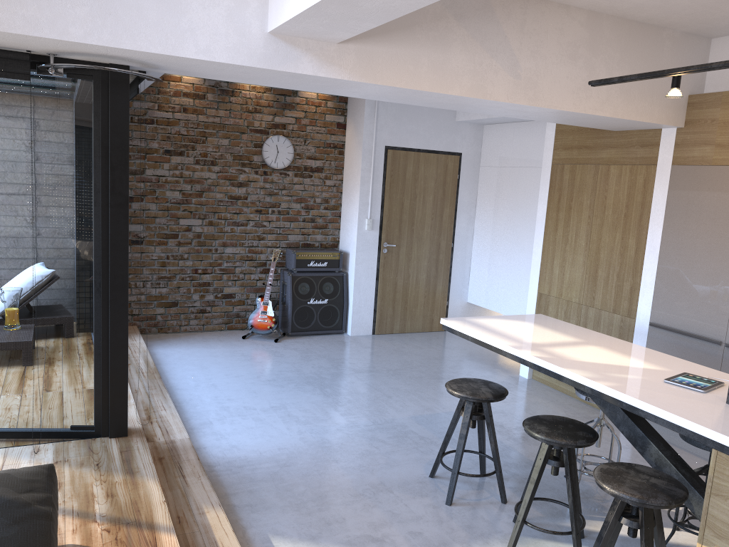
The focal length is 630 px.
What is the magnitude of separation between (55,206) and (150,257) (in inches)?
124

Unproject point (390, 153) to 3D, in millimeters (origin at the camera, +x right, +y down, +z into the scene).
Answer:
(285, -1424, 6932)

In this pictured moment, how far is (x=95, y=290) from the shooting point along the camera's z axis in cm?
347

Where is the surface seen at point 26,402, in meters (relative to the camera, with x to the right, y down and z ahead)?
(-1.89, 0.67, 3.54)

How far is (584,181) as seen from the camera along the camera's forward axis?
17.3ft

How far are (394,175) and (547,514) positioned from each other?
436 cm

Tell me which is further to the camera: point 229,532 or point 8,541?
point 229,532

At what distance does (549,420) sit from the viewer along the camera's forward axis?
123 inches

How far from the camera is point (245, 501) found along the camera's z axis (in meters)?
3.40

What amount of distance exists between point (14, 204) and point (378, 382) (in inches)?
127

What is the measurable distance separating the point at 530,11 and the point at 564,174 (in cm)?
203

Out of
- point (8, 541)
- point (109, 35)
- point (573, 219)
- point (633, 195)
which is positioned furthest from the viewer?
point (573, 219)

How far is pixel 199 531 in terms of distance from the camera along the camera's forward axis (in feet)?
9.53

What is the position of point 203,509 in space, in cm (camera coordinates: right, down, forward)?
(-79, 111, 309)

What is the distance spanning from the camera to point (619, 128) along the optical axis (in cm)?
478

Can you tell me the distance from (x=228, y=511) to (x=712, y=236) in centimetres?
353

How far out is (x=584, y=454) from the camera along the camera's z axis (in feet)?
12.8

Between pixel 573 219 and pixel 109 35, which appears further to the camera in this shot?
pixel 573 219

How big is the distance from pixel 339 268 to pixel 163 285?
1889mm

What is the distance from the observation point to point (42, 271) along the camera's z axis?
3.43 metres

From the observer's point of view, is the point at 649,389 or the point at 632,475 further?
the point at 649,389

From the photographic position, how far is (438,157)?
7.20m

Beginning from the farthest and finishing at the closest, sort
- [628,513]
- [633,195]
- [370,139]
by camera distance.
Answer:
[370,139] → [633,195] → [628,513]
